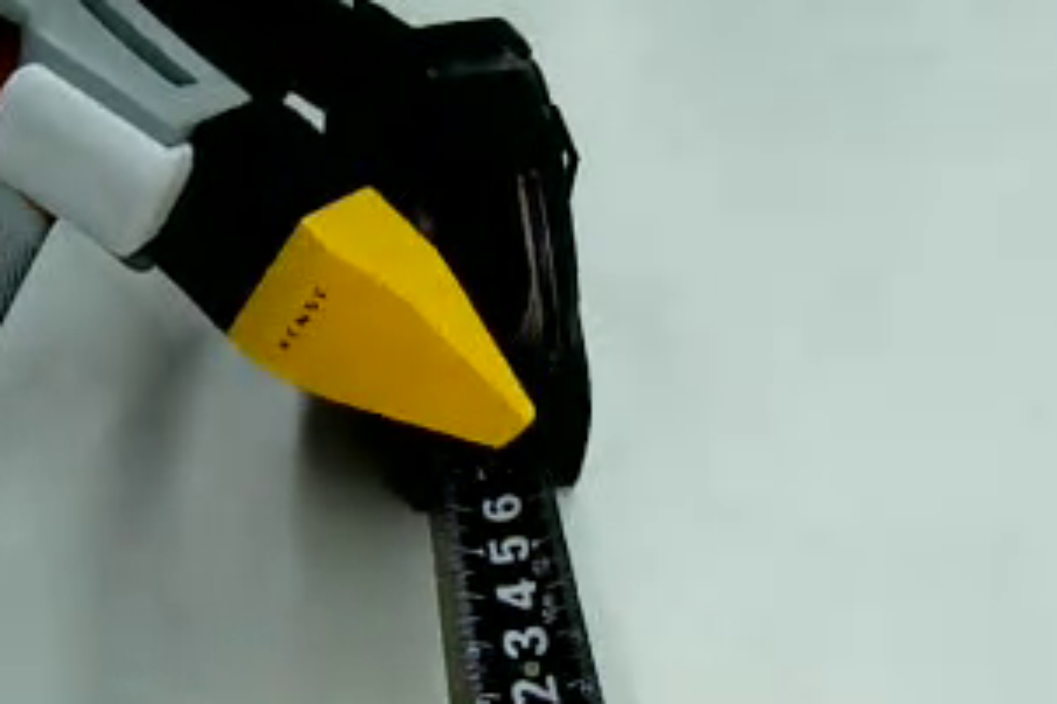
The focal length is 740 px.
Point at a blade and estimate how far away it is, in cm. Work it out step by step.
Location: (516, 646)
Edges: (451, 658), (583, 624)
Apparent span = sqrt((583 - 451)^2 + (658 - 624)^2) = 136 px
Physical span: about 2.4 cm
Depth = focal length * physical span / apparent span = 740 * 2.4 / 136 = 13.1 cm
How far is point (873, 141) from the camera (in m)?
0.263
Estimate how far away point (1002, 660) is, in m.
0.131
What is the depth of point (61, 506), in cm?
16.8
